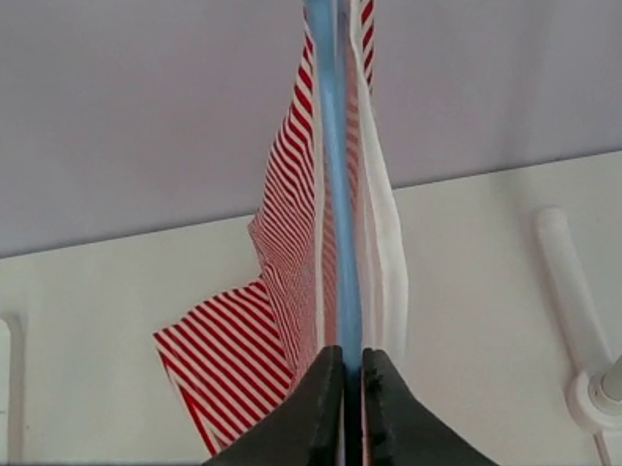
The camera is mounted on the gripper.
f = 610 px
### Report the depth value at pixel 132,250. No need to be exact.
64 cm.

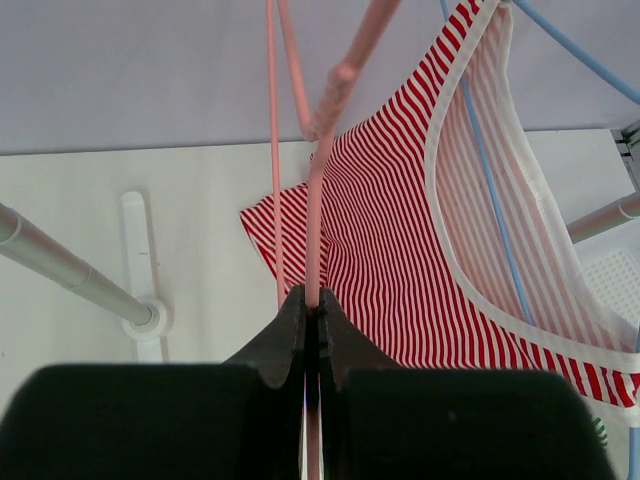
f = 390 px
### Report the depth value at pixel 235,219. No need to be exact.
58 cm.

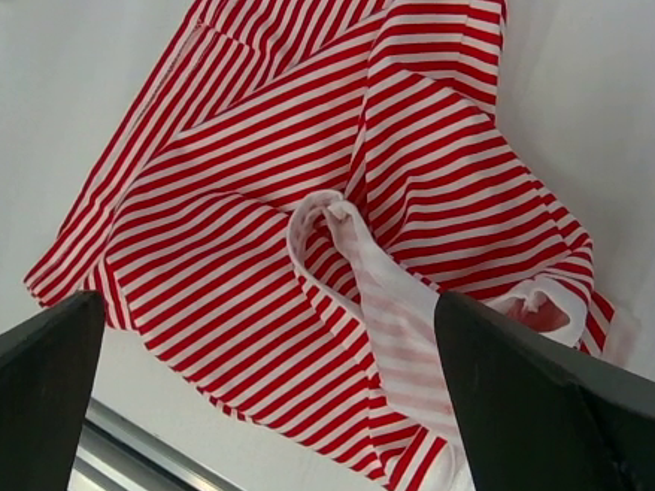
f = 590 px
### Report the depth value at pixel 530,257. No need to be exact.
29 cm.

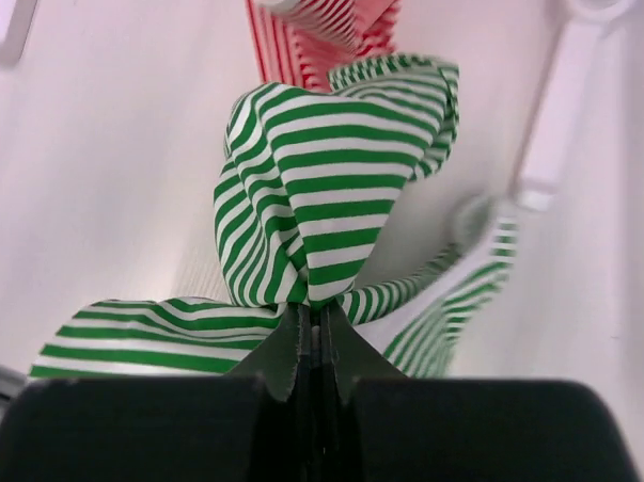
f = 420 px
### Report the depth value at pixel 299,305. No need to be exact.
13 cm.

